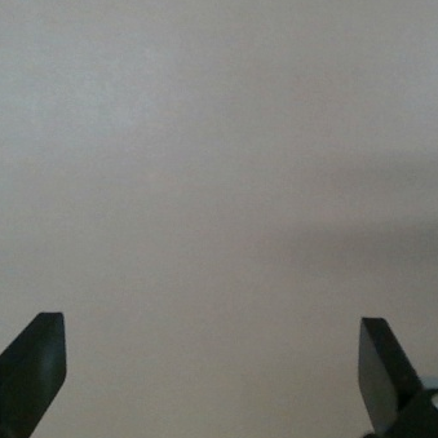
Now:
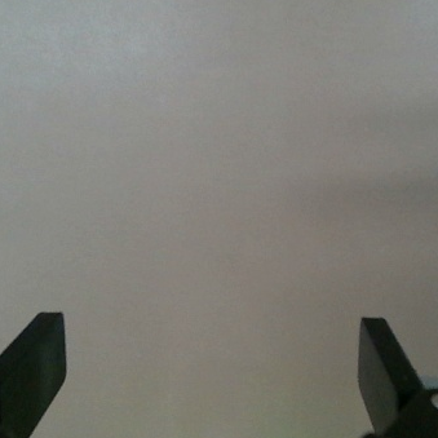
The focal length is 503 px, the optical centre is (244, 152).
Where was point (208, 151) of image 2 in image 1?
[203, 237]
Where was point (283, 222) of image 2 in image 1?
[288, 320]
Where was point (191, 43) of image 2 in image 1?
[186, 116]
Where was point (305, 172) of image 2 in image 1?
[313, 262]
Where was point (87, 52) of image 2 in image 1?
[69, 124]
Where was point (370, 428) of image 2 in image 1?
on the gripper
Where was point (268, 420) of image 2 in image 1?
out of view
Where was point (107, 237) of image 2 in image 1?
[84, 335]
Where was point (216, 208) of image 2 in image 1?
[210, 303]
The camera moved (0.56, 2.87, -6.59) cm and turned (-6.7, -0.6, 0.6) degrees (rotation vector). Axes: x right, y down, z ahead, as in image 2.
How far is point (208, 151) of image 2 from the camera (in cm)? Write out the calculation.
Match in image 1: (203, 237)
Lens distortion: small
With the camera's turn undone = (203, 237) rotated by (6.7, 0.6, -0.6) degrees = (209, 178)
Shift in y = 178 - 151 = 27 px
Pixels from centre = 178 - 152 = 26 px
Depth = (focal length · move down - pixels from centre · move ahead) / shift = (503 · 2.87 - 26 · (-6.59)) / 27 = (1443.61 - (-171.34)) / 27 = 1614.95 / 27 = 59.8 cm
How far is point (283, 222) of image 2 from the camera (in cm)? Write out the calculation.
Match in image 1: (288, 320)
Lens distortion: small
With the camera's turn undone = (288, 320) rotated by (6.7, 0.6, -0.6) degrees = (293, 256)
Shift in y = 256 - 222 = 34 px
Pixels from centre = 256 - 152 = 104 px
Depth = (focal length · move down - pixels from centre · move ahead) / shift = (503 · 2.87 - 104 · (-6.59)) / 34 = (1443.61 - (-685.36)) / 34 = 2128.97 / 34 = 62.6 cm
